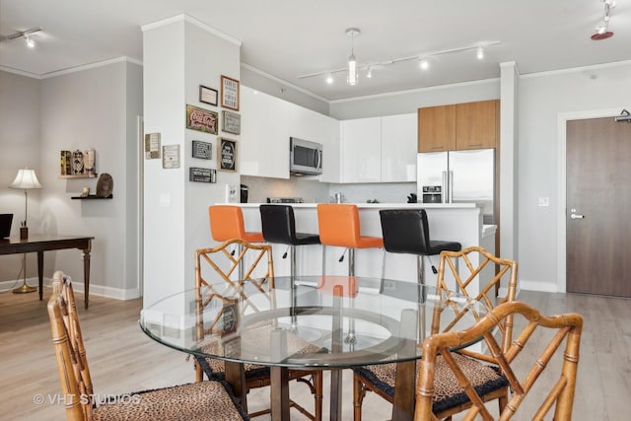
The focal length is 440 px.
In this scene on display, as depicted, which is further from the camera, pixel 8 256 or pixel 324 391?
pixel 8 256

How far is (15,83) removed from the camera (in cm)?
530

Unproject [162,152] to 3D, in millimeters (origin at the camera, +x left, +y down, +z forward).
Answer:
(1345, -510, 3865)

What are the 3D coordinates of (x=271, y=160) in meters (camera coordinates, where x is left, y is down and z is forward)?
(0.49, -0.57, 4.97)

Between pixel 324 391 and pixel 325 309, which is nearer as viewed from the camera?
pixel 325 309

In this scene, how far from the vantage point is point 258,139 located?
475 centimetres

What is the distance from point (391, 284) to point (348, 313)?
59cm

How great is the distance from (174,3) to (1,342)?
293 centimetres

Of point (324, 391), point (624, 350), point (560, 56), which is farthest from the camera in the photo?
point (560, 56)

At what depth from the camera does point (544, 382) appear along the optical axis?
2.59 m

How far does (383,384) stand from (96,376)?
6.57 ft

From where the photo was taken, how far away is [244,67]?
5059 mm

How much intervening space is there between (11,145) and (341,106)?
4.41 m

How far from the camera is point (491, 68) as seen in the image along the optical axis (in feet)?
17.0

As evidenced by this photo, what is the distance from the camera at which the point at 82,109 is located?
205 inches

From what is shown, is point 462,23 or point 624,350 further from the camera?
point 462,23

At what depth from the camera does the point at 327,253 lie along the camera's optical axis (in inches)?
151

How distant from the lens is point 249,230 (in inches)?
167

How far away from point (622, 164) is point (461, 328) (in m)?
4.61

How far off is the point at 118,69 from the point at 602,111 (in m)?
5.46

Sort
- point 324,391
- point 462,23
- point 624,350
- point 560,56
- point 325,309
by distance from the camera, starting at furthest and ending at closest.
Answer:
point 560,56, point 462,23, point 624,350, point 324,391, point 325,309

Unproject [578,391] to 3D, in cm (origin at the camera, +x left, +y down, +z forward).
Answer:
(-147, 102, 247)

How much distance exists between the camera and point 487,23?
3.88m
